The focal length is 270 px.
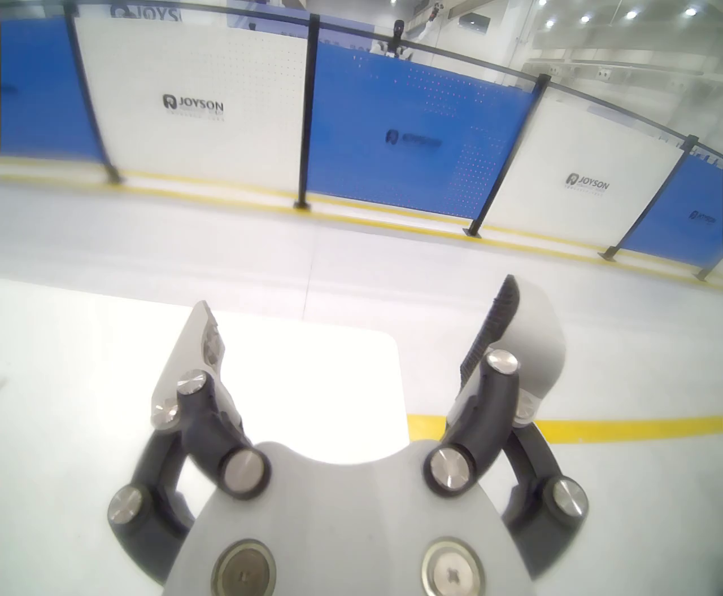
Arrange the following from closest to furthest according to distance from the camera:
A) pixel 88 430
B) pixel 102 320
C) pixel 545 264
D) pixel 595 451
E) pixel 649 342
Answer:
pixel 88 430, pixel 102 320, pixel 595 451, pixel 649 342, pixel 545 264

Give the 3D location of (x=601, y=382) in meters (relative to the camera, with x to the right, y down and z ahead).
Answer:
(1.280, 0.491, 1.347)

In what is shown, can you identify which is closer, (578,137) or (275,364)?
(275,364)

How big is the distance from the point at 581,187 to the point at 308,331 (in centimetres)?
256.8

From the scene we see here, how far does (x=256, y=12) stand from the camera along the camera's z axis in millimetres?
1396

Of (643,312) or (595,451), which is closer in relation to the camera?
(595,451)

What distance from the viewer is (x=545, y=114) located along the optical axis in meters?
1.718

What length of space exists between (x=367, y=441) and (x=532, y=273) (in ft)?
6.744

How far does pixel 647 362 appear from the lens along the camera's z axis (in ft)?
4.934

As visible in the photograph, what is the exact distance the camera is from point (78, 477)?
271 millimetres

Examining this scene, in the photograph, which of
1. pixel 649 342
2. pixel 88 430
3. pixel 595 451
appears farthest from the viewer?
pixel 649 342

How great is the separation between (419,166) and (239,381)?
195.9 centimetres

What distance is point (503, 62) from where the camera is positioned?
5.469 ft

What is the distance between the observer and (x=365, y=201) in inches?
83.41

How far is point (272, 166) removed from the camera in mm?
1938

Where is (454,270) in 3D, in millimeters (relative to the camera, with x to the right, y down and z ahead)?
(646, -121, 1793)

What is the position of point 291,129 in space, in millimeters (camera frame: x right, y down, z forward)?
(-438, -1061, 1782)

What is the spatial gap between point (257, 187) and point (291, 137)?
1.519ft

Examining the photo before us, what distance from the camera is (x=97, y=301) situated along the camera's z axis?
1.447 feet

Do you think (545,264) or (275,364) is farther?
(545,264)

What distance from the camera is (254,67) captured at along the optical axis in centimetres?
155.0

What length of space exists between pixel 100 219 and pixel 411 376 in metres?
2.021

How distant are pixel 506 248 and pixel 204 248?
214.0 centimetres
